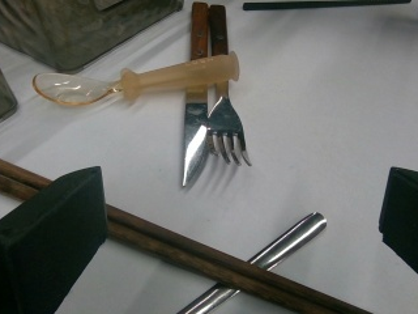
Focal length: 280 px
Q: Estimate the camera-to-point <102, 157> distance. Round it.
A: 16 centimeters
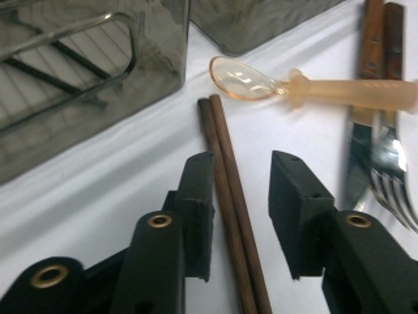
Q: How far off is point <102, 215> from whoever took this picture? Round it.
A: 13 centimeters
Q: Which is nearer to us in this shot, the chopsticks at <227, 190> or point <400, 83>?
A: the chopsticks at <227, 190>
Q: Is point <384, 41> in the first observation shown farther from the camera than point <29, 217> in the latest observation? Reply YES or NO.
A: YES
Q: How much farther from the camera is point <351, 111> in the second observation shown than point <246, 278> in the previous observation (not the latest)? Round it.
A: 5 centimeters
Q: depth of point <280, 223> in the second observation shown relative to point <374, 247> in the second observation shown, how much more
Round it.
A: 3 centimeters
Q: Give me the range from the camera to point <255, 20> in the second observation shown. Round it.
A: 17 centimeters
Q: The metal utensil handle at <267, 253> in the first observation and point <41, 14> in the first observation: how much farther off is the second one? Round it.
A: 4 centimeters
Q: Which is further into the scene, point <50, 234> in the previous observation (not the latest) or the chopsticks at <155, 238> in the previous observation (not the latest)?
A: the chopsticks at <155, 238> in the previous observation (not the latest)
